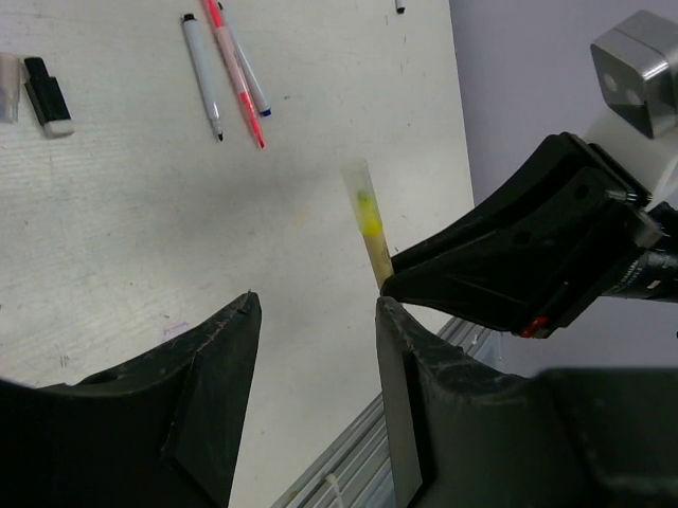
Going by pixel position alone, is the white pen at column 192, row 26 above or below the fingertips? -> Above.
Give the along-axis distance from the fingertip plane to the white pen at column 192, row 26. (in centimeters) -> About 22.7 centimeters.
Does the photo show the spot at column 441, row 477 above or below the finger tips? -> Below.
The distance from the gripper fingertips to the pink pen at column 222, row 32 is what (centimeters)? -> About 25.6 centimeters.
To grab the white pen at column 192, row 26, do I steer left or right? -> Left.
